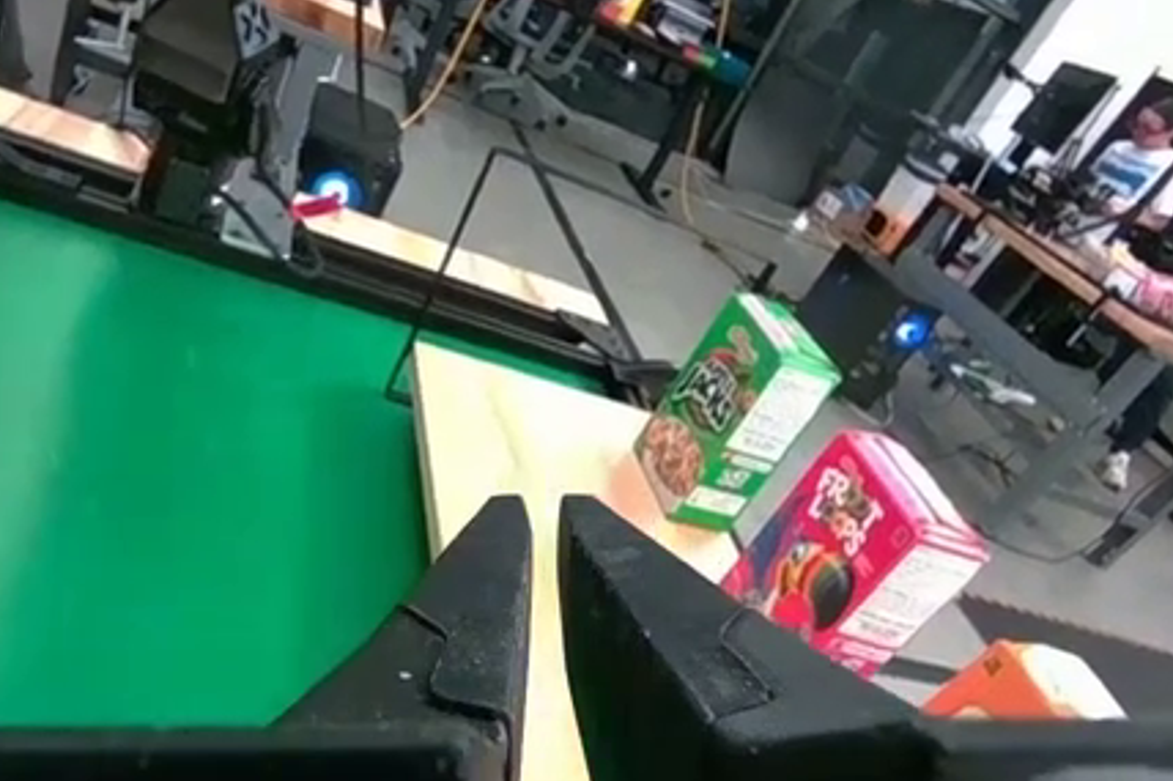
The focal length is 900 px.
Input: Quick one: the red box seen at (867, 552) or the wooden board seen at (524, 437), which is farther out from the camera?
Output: wooden board
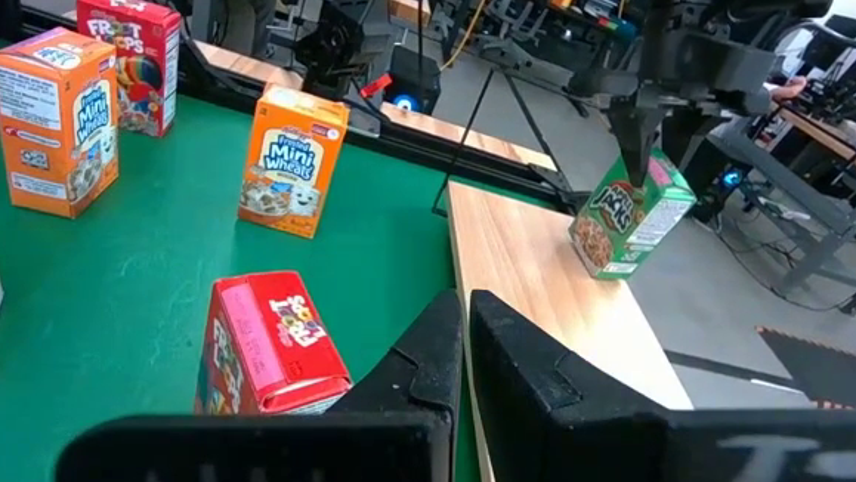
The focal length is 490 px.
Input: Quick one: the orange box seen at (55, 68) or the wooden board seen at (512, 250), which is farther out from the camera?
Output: wooden board
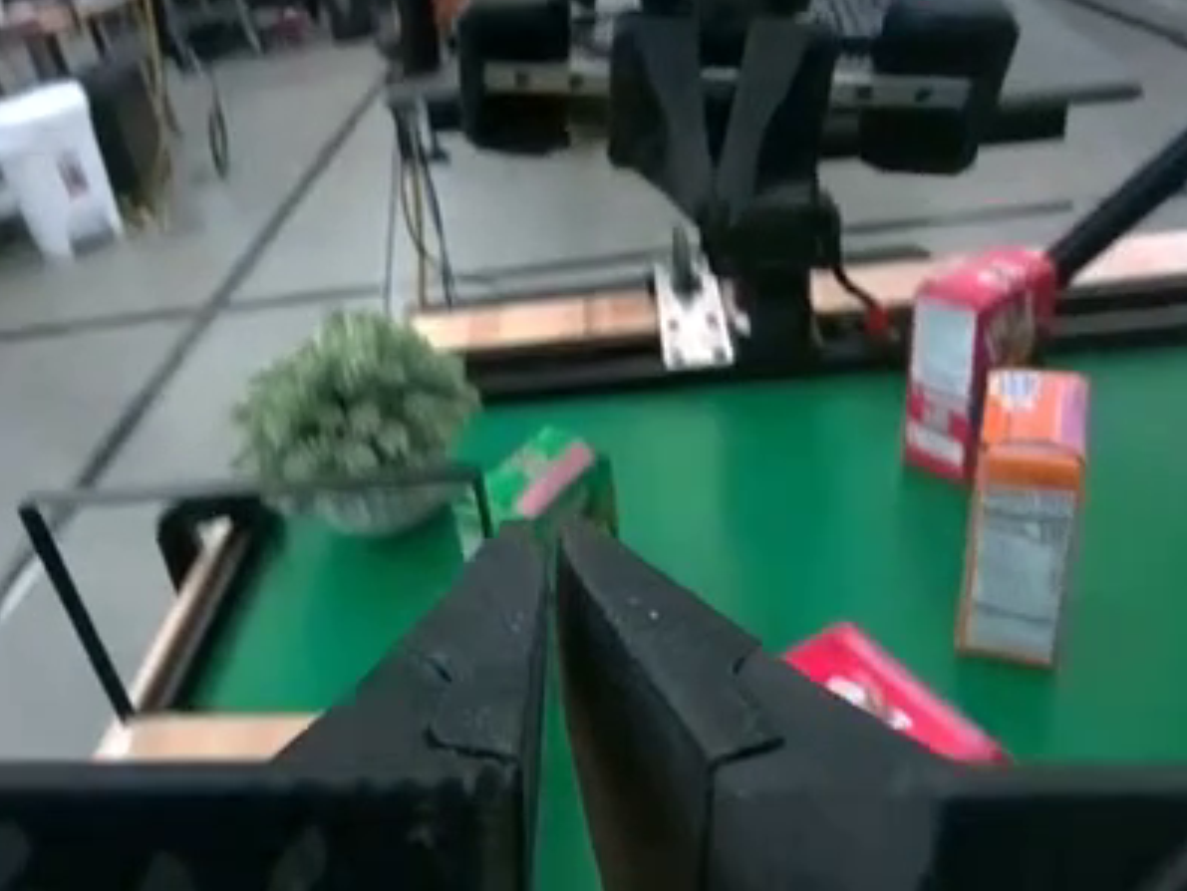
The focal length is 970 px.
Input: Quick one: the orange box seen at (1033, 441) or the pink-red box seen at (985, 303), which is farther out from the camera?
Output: pink-red box
